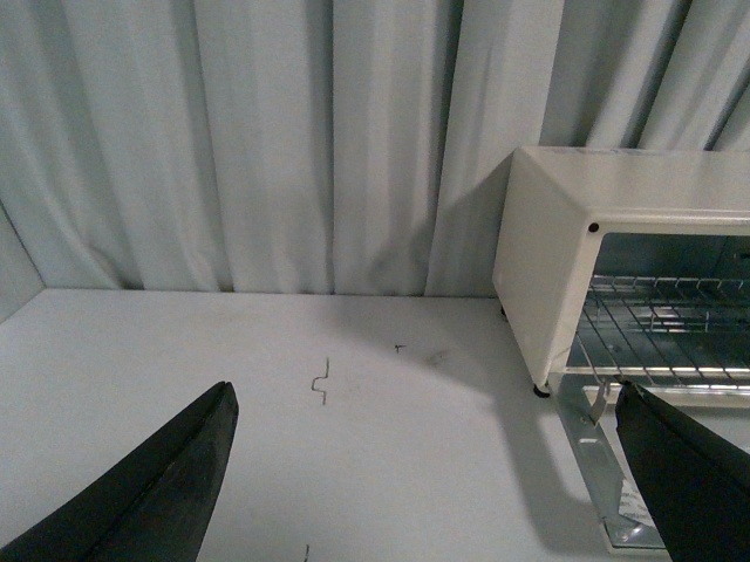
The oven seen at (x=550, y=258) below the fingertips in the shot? no
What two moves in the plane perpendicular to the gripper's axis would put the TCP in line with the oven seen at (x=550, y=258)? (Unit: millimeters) 145 millimeters to the right; 112 millimeters down
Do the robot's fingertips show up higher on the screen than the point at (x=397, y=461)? yes
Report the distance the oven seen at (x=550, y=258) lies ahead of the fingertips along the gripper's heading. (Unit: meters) 0.288 meters
